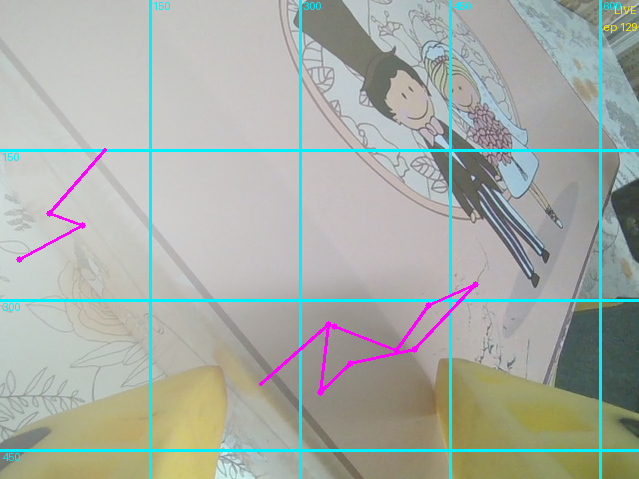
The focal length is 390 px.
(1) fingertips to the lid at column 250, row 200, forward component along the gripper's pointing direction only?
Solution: 0.5 inches
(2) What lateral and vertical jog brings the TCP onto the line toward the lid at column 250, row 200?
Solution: left 0.7 inches; up 1.6 inches
